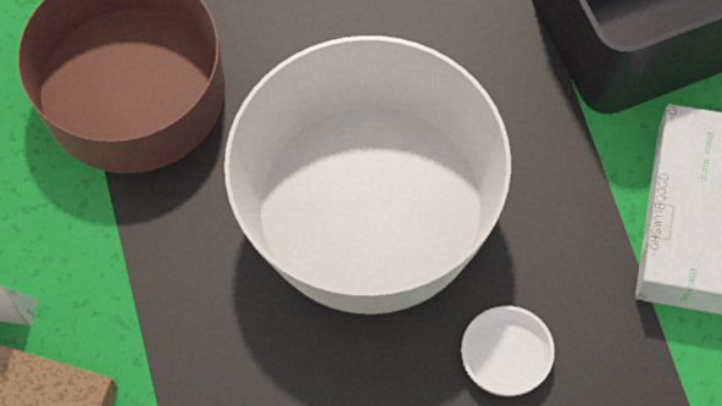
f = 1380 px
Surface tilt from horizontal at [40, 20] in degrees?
88
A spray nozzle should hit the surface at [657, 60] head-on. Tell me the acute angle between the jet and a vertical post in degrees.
90
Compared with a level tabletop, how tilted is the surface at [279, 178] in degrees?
0
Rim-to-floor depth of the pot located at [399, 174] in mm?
71
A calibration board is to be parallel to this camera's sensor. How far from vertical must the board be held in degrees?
66
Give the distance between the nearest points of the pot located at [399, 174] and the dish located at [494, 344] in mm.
30
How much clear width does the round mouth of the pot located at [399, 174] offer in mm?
177
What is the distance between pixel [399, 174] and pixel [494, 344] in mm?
138
